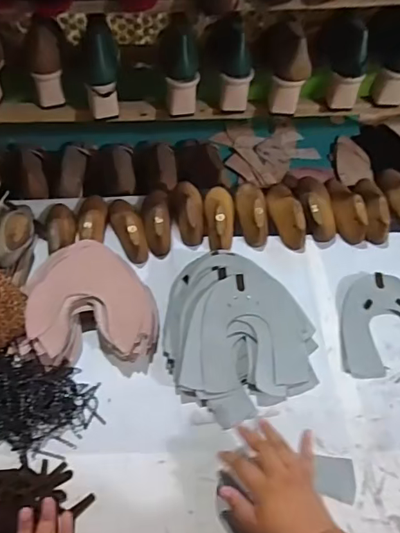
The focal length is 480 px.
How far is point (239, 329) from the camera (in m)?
0.672
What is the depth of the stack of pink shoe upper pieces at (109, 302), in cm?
73.0
